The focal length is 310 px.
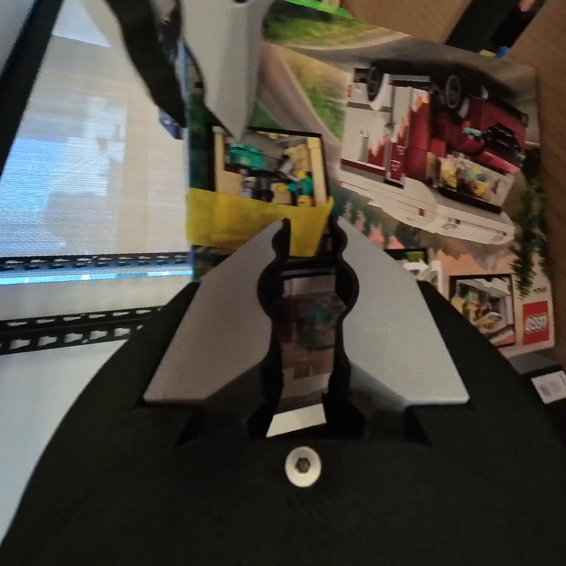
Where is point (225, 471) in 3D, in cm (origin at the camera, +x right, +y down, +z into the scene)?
(-0.9, 2.9, 5.4)

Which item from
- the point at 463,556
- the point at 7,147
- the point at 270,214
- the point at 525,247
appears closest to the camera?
the point at 463,556

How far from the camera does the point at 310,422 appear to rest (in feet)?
0.548

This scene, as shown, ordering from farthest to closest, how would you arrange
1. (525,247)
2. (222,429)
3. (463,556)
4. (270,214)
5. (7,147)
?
1. (7,147)
2. (525,247)
3. (270,214)
4. (222,429)
5. (463,556)

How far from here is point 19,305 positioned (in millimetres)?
517

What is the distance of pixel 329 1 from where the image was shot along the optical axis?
46.5 cm

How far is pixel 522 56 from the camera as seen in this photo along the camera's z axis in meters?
0.222

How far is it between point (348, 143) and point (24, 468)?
1.731 ft

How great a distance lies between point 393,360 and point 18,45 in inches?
43.29

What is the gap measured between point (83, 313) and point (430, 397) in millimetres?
579

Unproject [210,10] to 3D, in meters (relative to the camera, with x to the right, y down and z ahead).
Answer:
(-0.021, -0.082, 0.087)

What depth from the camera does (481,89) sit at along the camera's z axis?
0.192 metres

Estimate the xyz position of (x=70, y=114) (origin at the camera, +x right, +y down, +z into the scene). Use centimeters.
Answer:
(-46.6, -37.9, 70.8)

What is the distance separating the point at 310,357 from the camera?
16.6 cm

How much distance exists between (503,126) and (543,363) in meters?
0.180

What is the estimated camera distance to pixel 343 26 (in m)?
0.164

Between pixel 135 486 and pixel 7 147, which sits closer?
pixel 135 486

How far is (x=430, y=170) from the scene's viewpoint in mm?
181

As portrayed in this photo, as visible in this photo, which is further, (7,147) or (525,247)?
(7,147)

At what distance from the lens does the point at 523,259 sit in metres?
0.210

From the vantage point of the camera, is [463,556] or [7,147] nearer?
[463,556]

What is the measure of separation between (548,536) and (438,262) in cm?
16.0
